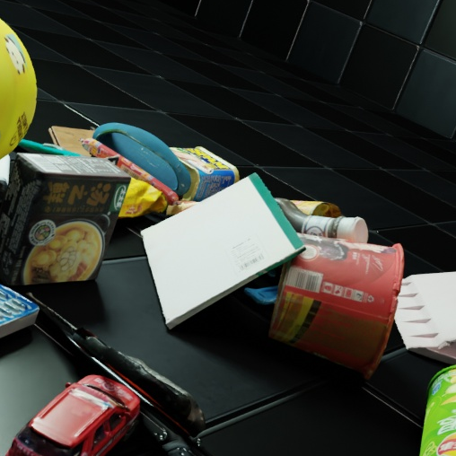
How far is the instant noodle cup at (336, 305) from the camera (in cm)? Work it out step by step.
Edge pixels: (395, 244), (368, 378)
Actual size ≈ 13.7 cm
Size in pixels = √((395 - 368)² + (378 - 244)²) = 137 px
Focal length ≈ 820 px
Distance = focal length · actual size / size in pixels = 820 · 13.7 / 137 = 82.0 cm
